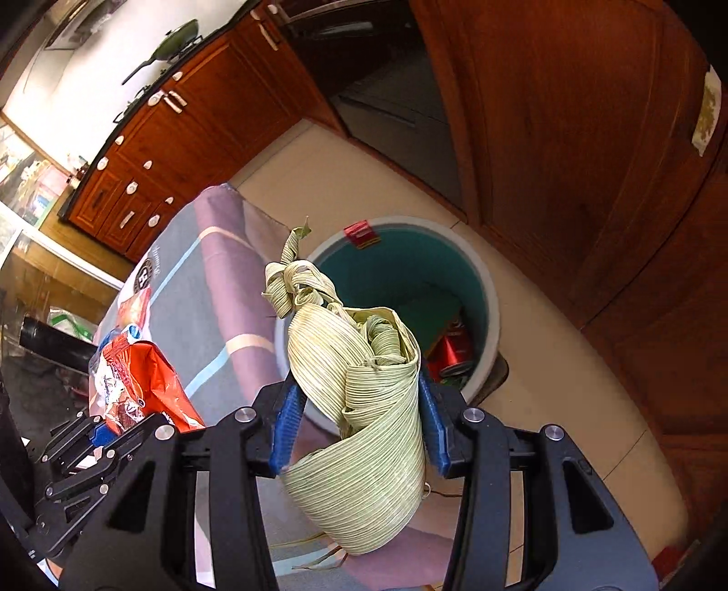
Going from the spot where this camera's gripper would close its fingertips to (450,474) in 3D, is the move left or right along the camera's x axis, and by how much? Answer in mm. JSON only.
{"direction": "right", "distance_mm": 24}

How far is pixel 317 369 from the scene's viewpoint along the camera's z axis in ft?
0.32

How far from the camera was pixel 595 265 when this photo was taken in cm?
29.9

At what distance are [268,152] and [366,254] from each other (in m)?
1.26

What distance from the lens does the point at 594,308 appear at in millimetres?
358

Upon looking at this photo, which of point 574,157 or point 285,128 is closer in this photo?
point 574,157

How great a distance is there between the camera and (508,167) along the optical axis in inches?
13.77

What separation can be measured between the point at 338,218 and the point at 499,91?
742 millimetres

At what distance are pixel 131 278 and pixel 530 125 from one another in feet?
2.43

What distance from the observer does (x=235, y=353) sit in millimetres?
245

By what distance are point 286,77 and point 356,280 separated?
1.03 m

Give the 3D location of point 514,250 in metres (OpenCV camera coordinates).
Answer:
(0.326, -0.091, 0.525)

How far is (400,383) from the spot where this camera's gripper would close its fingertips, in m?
0.04

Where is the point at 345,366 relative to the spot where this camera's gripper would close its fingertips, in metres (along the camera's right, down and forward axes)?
(-0.007, -0.010, -0.030)

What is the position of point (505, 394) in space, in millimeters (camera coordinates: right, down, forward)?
(326, 228, 537)

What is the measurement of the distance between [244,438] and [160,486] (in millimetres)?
29

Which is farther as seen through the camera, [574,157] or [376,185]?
[376,185]

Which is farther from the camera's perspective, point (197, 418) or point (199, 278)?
point (199, 278)

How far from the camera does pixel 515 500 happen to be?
42.7 centimetres

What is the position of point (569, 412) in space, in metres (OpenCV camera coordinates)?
(0.467, 0.267, 0.453)

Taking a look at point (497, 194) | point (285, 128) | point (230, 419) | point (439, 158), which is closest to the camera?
point (230, 419)

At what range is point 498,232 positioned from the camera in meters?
0.54

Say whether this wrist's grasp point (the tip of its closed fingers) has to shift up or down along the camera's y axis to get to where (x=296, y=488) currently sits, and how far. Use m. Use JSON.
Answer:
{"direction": "down", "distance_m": 0.029}

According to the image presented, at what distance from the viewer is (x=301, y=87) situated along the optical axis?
0.84 metres

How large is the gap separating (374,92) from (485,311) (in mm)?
544

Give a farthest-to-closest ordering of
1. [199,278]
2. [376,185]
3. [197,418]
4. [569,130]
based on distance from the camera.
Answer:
[376,185] > [199,278] > [569,130] > [197,418]

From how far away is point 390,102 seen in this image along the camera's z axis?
0.49 metres
